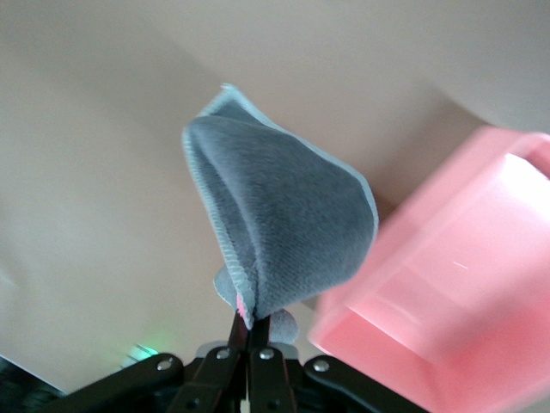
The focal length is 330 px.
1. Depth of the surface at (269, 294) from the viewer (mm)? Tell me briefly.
The camera is separated from the surface at (269, 294) by 140 mm.
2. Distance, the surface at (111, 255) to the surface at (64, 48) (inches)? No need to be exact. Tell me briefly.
The distance of the surface at (111, 255) from the surface at (64, 48) is about 12 in.
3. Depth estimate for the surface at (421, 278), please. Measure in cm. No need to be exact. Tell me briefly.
Measured from the camera, the surface at (421, 278) is 46 cm away.
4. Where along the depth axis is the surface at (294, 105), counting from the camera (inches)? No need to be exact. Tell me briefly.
Seen from the camera, the surface at (294, 105) lies at a depth of 15 in.
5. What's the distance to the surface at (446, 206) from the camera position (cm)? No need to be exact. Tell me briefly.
The range from the camera to the surface at (446, 206) is 31 cm.
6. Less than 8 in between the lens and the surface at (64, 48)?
Nope
